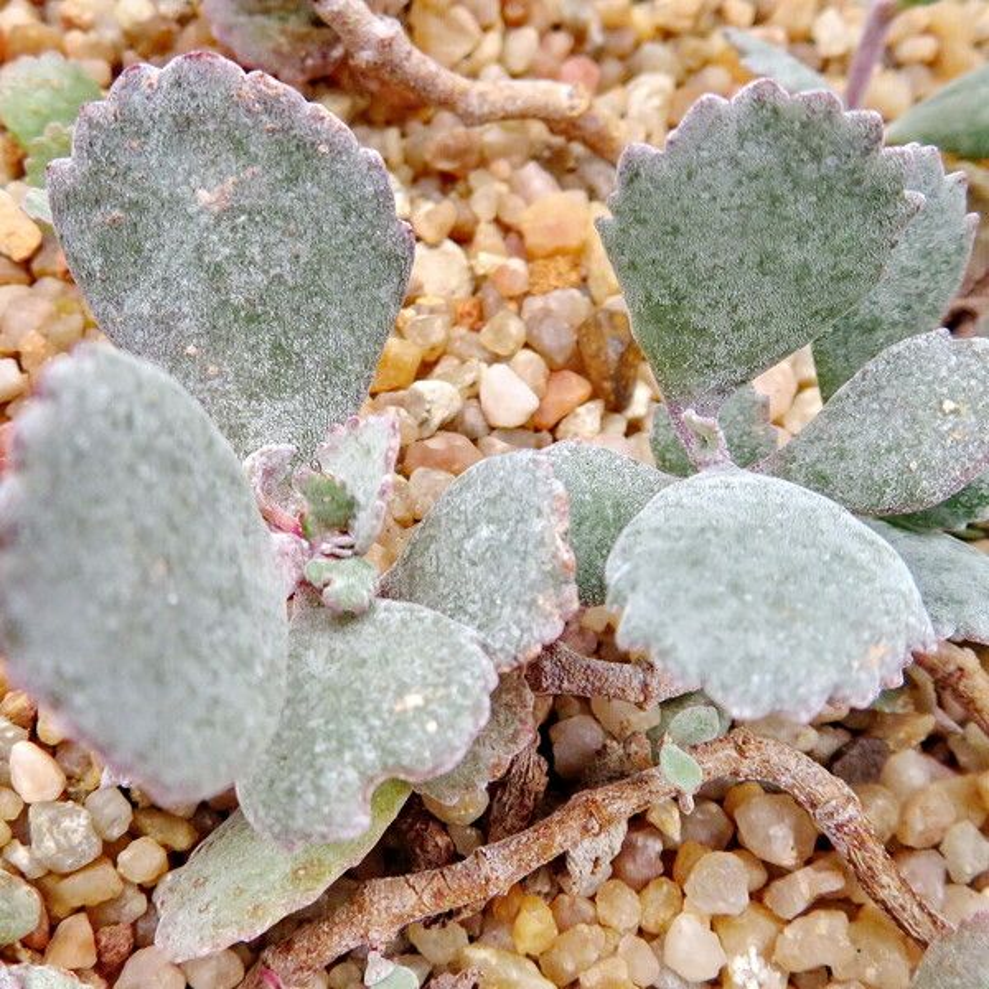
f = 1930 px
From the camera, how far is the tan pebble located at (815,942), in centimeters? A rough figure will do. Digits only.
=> 19
